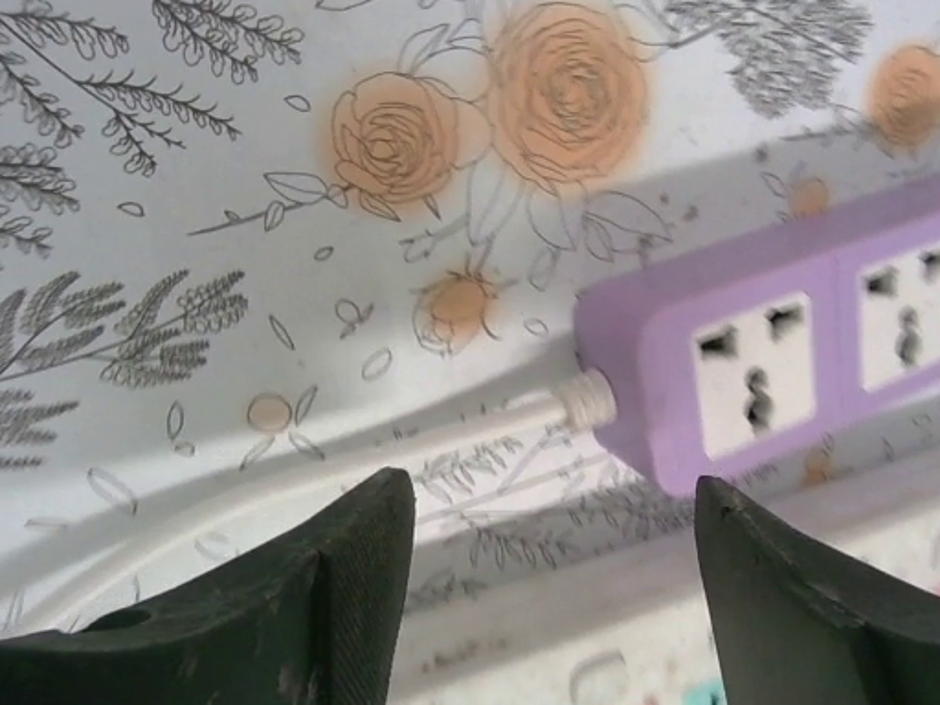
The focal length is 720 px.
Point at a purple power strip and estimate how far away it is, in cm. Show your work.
Pixel: (847, 347)
Endpoints: (821, 215), (886, 410)
Span in the image = √((886 - 821)² + (410 - 215)²) = 206 px
Physical span ≈ 5.5 cm
Depth = focal length · physical span / span in the image = 720 · 5.5 / 206 = 19.2 cm
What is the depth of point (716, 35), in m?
0.17
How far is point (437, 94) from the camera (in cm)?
15.2
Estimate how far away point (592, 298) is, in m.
0.18
